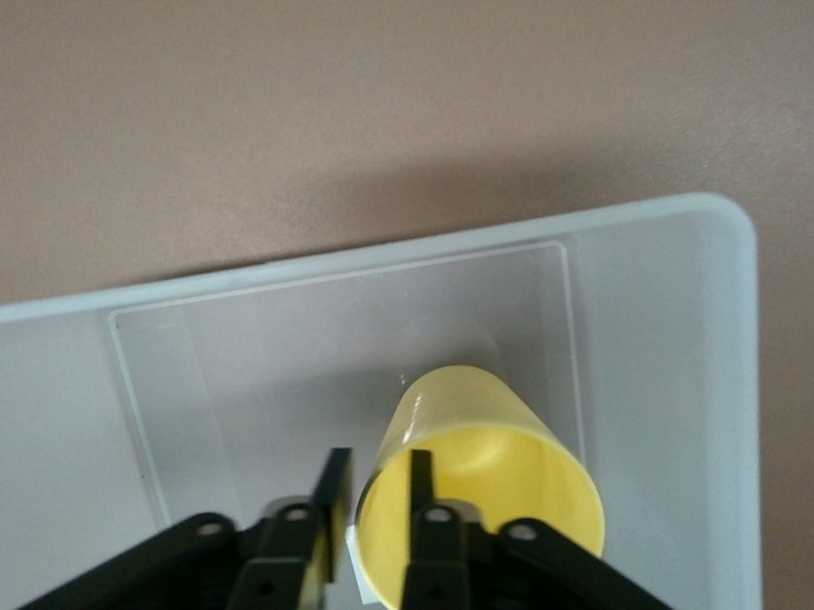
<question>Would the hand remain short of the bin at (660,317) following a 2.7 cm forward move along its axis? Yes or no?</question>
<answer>Yes.</answer>
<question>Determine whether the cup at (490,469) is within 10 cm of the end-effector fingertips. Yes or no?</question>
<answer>Yes.</answer>
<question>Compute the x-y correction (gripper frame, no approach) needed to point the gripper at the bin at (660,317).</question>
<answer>Right by 4.9 in / up by 2.1 in.</answer>
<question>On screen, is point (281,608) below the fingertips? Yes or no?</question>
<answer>Yes.</answer>
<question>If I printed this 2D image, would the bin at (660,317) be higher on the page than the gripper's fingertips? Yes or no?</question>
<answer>Yes.</answer>
